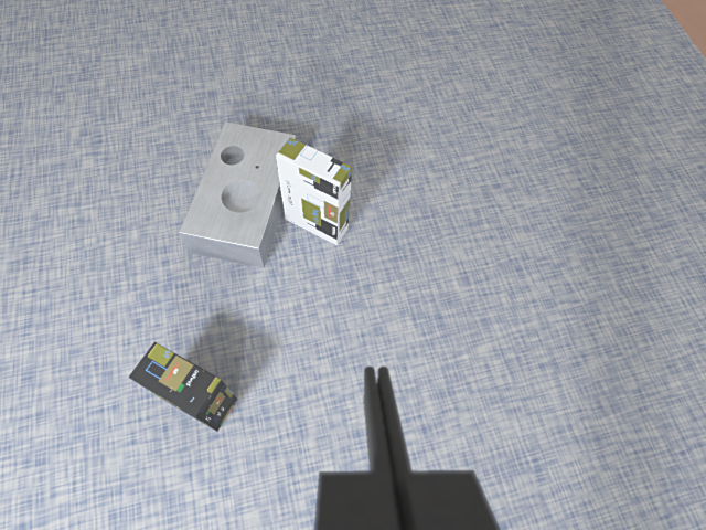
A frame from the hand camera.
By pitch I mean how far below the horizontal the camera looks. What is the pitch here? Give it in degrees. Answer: about 64°
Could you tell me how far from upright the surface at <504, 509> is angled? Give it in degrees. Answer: about 90°
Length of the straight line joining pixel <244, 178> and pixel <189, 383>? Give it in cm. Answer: about 23 centimeters
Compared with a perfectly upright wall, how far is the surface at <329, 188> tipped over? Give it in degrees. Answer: about 1°
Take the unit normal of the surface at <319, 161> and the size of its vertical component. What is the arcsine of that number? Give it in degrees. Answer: about 90°
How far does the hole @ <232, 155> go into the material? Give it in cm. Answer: about 2 centimeters
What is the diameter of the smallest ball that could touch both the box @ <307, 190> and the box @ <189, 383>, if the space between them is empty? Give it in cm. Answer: about 19 centimeters
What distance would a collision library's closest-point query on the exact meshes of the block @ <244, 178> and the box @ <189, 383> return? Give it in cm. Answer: about 12 centimeters
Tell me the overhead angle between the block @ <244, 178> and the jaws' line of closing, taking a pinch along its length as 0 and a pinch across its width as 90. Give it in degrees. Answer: about 78°
